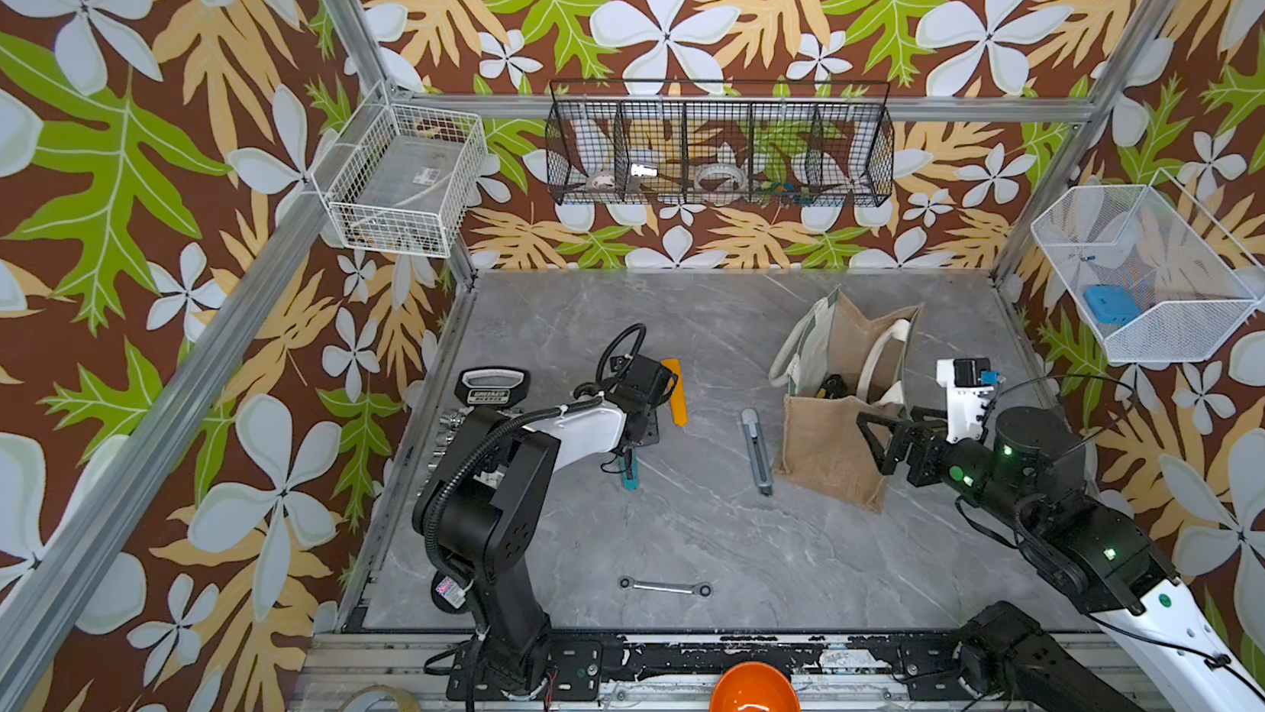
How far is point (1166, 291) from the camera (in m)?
0.81
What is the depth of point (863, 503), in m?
0.89
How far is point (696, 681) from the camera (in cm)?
75.3
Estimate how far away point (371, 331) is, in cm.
91.5
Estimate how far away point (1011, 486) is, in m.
0.52
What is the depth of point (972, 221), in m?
1.16
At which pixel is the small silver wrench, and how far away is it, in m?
(701, 589), 0.821 m
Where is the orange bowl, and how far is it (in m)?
(754, 710), 0.721 m
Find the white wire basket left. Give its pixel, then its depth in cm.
(398, 178), 86.1 cm
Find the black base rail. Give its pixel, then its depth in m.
(914, 667), 0.755 m
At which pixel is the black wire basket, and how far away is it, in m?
(761, 144), 0.982 m
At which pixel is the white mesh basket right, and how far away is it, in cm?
(1155, 280), 83.1 cm
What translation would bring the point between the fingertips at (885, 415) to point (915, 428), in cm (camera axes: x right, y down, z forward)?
0.1, -0.1, -9.9
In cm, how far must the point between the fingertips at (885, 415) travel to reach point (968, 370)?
13.8
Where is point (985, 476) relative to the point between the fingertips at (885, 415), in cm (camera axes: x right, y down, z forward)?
6.2, 4.3, -12.7
